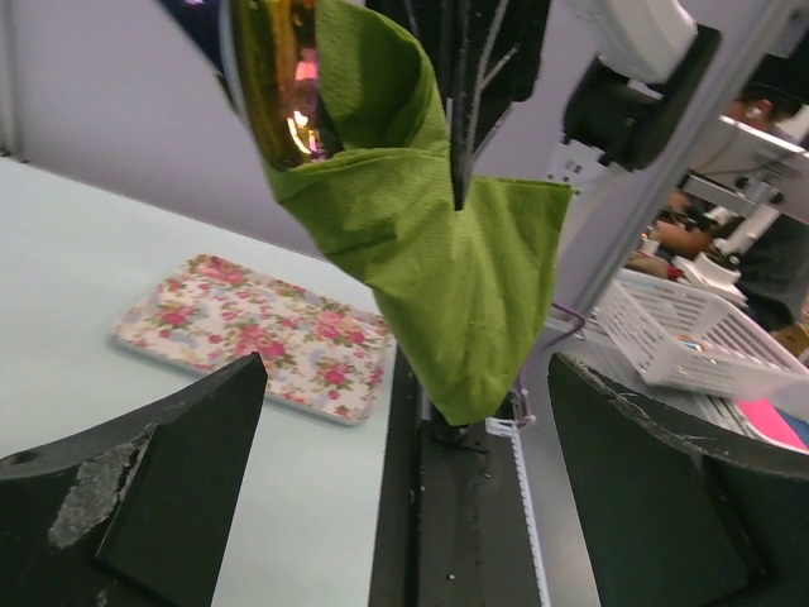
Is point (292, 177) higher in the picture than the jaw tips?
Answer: yes
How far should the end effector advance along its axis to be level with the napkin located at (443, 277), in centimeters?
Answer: 2.4
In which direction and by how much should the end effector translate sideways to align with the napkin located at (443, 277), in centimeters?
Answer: right 1.3
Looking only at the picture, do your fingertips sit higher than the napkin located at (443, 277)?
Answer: no
